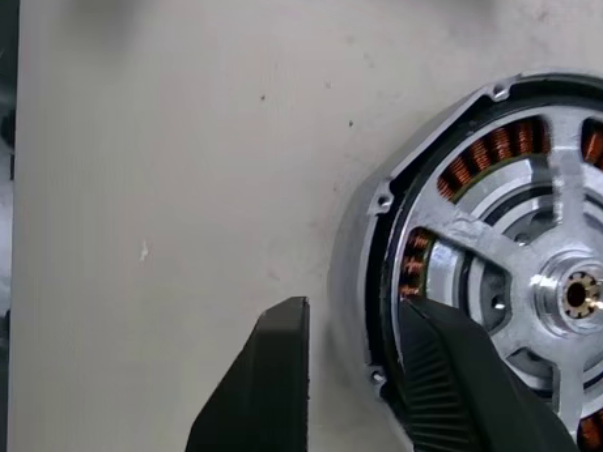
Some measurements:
Distance (the spoked rotor near (576, 297), the motor housing near (356, 256)):
47mm
depth to the spoked rotor near (576, 297):
108mm
range to the motor housing near (356, 256):
112mm
the spot at (68, 378) to the spot at (368, 131) dist:
95mm
estimated depth of the spot at (368, 131):
136mm
the spot at (92, 293) distance to camera:
119mm
the spot at (68, 378) rearward offset from the spot at (504, 383):
51mm
far object the spot at (100, 22) vs the spot at (249, 365):
the spot at (100, 22)
